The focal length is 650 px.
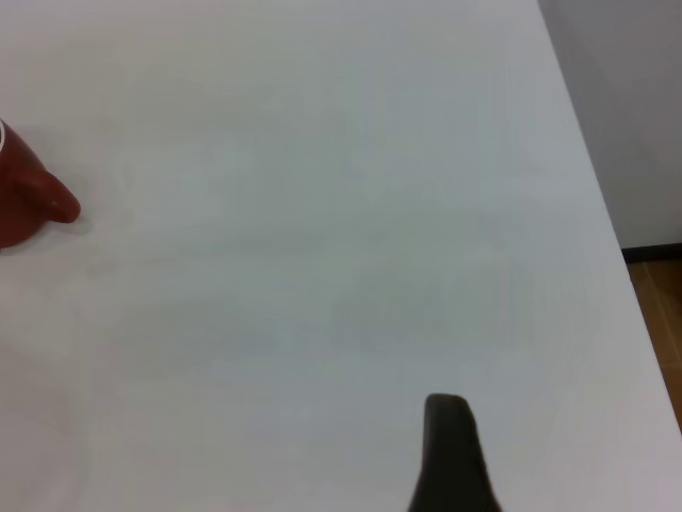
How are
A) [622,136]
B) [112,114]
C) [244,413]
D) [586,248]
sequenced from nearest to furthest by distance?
[244,413] < [586,248] < [112,114] < [622,136]

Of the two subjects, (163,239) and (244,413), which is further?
(163,239)

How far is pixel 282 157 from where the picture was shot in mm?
582

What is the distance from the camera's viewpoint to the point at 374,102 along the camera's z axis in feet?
2.004

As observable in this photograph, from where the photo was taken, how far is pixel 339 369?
484 mm

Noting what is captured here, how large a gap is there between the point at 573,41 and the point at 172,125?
505 millimetres

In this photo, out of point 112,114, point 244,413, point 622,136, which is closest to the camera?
point 244,413

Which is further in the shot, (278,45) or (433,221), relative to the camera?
(278,45)

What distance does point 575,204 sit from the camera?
551 millimetres

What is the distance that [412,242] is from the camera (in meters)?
0.536

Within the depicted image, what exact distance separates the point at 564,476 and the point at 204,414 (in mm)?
254

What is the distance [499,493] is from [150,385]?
258mm

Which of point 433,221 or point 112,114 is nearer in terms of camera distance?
point 433,221

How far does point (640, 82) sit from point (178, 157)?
637mm

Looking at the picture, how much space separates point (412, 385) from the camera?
0.477 meters

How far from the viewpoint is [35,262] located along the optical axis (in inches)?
21.04

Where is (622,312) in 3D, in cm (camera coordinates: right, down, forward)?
(22.1, 3.9, 50.2)

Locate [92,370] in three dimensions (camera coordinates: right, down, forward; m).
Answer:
(-0.182, 0.082, 0.488)

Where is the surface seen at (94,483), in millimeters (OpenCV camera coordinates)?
(-165, 152, 449)

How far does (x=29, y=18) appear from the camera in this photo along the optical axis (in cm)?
67.6

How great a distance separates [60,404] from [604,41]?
726 millimetres

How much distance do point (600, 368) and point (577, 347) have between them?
2.2 cm

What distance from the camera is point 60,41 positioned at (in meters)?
0.659
